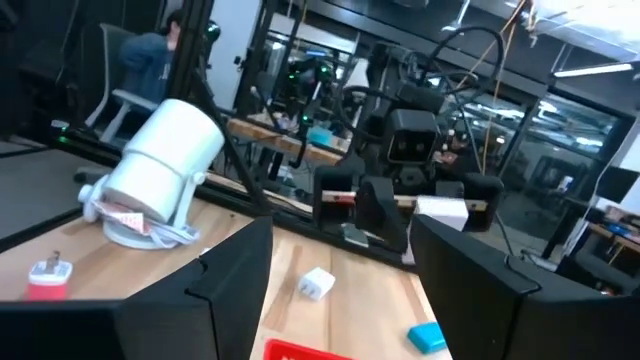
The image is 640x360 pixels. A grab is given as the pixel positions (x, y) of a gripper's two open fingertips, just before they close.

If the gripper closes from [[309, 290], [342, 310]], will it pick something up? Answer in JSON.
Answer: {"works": false, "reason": "finger_hits_object"}

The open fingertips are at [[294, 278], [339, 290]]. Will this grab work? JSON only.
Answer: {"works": true}

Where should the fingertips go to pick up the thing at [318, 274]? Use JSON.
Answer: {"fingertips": [[295, 273], [338, 302]]}

